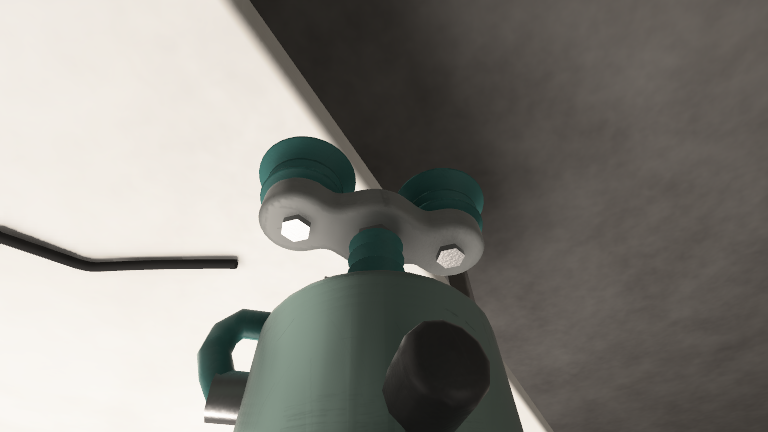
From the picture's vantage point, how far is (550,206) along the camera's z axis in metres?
1.361

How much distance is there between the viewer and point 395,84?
107.4cm

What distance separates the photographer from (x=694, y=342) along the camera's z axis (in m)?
1.930

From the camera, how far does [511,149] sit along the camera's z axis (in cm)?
121.3

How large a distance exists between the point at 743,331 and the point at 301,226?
261.6 cm

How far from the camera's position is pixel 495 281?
1.603 meters

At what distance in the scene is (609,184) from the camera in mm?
1308

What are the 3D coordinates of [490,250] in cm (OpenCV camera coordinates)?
(42.5, 13.8, 148.9)

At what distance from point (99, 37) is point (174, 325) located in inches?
15.50

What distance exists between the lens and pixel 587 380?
214.3 cm

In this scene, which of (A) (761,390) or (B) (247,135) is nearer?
(B) (247,135)

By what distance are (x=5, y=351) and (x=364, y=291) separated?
0.793 metres

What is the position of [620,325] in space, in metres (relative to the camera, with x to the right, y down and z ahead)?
(1.154, 0.534, 1.823)

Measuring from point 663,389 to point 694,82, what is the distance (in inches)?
77.88

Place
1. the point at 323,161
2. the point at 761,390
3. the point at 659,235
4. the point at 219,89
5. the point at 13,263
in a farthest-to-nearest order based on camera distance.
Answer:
1. the point at 761,390
2. the point at 659,235
3. the point at 13,263
4. the point at 219,89
5. the point at 323,161

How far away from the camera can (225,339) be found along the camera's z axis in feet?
0.244

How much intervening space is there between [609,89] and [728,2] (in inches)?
12.56

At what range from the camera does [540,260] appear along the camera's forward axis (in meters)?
1.531

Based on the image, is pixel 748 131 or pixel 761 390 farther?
pixel 761 390

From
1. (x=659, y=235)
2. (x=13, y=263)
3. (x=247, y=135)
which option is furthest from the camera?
(x=659, y=235)

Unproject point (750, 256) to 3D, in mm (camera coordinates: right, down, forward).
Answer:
(1519, 168, 1548)

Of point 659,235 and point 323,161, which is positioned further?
point 659,235

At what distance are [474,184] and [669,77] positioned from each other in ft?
4.263
